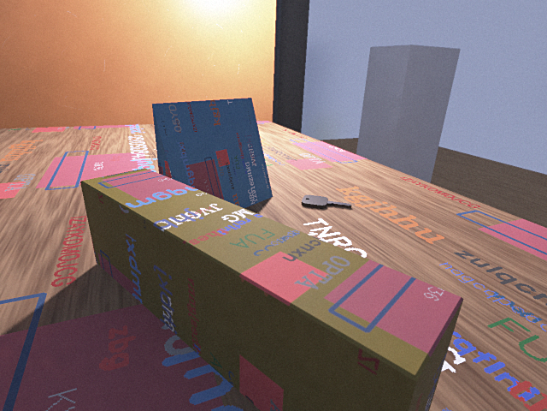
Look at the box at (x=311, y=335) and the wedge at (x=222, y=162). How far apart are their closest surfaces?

about 27 mm

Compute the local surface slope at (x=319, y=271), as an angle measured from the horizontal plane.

about 0 deg

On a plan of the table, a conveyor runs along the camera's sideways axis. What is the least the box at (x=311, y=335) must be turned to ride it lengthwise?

about 42 deg

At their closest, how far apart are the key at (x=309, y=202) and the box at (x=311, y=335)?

about 140 mm

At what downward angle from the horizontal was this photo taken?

about 22 deg

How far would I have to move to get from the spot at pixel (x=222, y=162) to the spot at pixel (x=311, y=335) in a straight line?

about 224 mm

